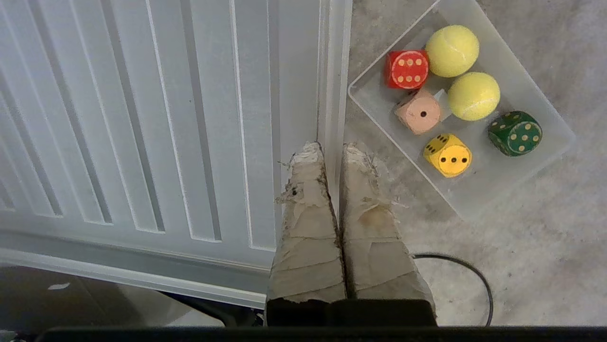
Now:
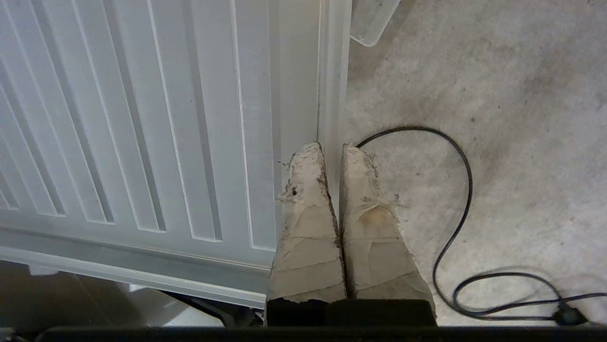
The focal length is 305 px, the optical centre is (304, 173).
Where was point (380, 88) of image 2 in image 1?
[447, 231]
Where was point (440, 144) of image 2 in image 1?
[477, 284]
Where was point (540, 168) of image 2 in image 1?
[546, 323]
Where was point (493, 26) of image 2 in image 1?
[553, 214]
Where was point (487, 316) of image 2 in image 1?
out of view
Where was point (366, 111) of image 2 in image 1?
[429, 245]
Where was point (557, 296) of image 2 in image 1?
out of view
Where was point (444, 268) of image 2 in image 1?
out of view
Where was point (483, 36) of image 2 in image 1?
[542, 218]
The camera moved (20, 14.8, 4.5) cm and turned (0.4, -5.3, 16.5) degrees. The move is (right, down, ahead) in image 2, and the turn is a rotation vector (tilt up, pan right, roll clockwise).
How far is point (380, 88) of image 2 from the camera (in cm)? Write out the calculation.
Match in image 1: (447, 231)
Lens distortion: small
Without the rotation = (447, 231) rotated by (-0.4, 5.3, -16.5) degrees = (495, 187)
Shift in x = 495 − 380 = 115 px
Pixels from centre = 495 − 304 = 191 px
Depth = (focal length × move right − pixels from centre × move ahead) ÷ shift = (305 × 20 − 191 × 4.5) ÷ 115 = (6100 − 859.5) ÷ 115 = 5240.5 ÷ 115 = 45.6 cm
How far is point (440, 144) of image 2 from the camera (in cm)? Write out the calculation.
Match in image 1: (477, 284)
Lens distortion: small
Without the rotation = (477, 284) rotated by (-0.4, 5.3, -16.5) degrees = (544, 232)
Shift in x = 544 − 440 = 104 px
Pixels from centre = 544 − 304 = 240 px
Depth = (focal length × move right − pixels from centre × move ahead) ÷ shift = (305 × 20 − 240 × 4.5) ÷ 104 = (6100 − 1080) ÷ 104 = 5020 ÷ 104 = 48.3 cm
